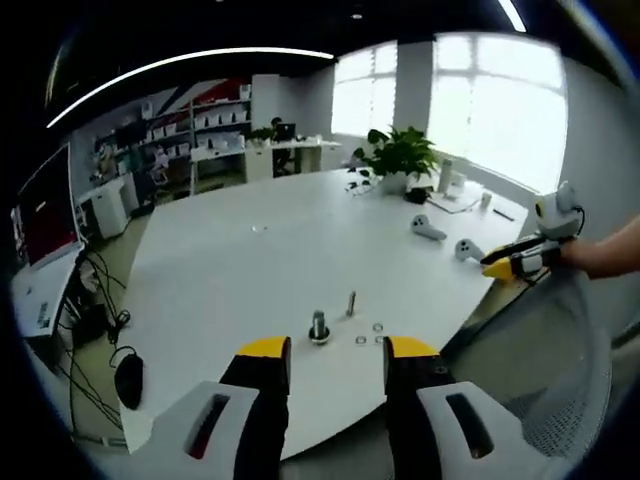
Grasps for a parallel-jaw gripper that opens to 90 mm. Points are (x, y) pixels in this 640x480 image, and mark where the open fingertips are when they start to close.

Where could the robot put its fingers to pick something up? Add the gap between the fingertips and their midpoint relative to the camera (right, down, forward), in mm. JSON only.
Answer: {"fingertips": [[308, 328], [328, 324]], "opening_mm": 35, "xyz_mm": [-25, 132, 325]}

